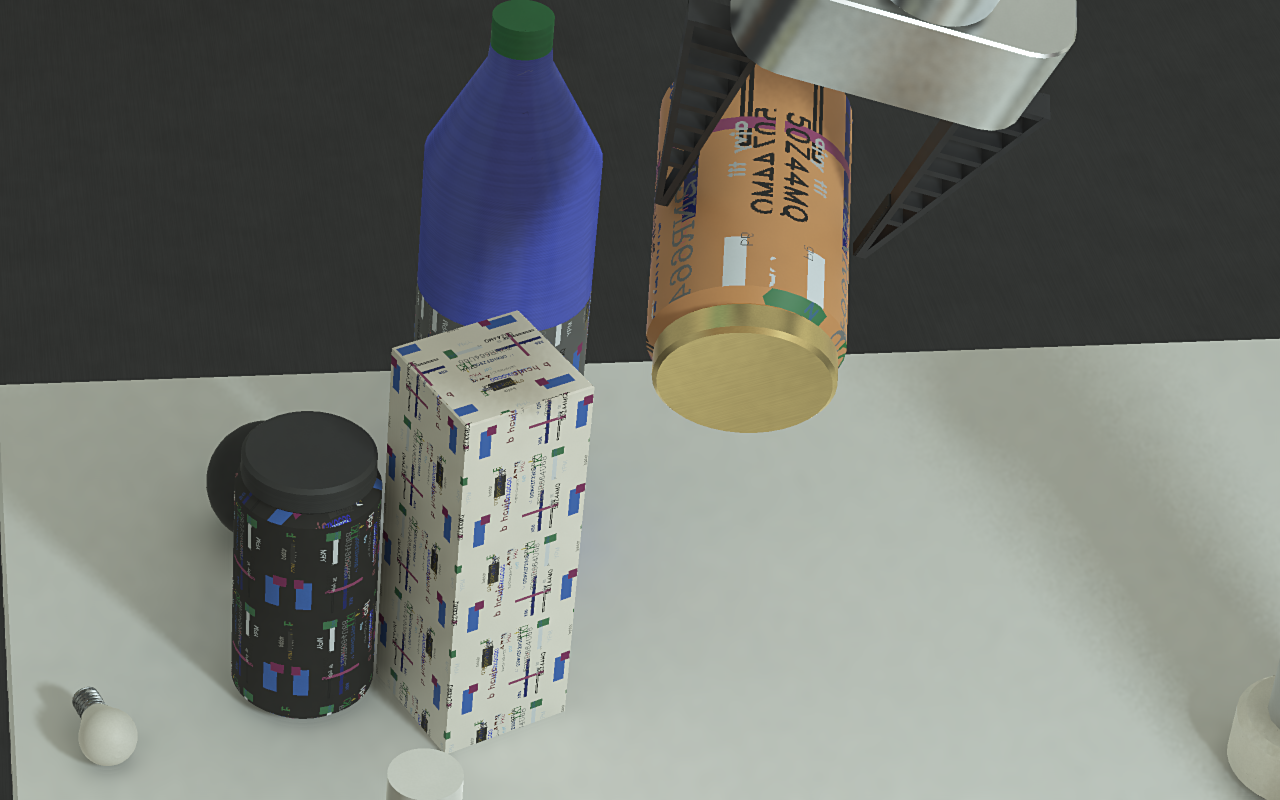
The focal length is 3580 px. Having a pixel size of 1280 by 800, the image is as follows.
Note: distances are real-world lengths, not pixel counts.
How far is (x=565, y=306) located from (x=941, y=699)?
277mm

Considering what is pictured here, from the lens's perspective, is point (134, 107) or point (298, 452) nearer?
point (298, 452)

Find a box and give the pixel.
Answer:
[481, 528]

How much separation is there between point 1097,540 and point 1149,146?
1.782 m

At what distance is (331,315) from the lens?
330.7 centimetres

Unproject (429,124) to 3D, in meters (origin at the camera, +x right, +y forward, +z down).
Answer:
(-0.210, 3.582, -0.275)

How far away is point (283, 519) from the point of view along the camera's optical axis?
168.7cm

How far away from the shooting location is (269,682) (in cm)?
174.7

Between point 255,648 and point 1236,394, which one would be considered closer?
point 255,648

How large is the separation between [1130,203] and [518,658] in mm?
1936

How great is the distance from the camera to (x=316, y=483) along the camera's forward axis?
5.518 ft

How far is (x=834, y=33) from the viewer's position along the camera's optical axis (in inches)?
53.88

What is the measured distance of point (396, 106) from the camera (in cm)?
360.4

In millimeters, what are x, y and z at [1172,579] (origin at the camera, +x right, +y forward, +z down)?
(284, 1909, 96)

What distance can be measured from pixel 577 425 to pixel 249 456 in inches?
6.20

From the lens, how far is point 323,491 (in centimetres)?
167.9

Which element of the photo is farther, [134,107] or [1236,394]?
[134,107]

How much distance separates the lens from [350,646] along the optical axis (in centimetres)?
174.2
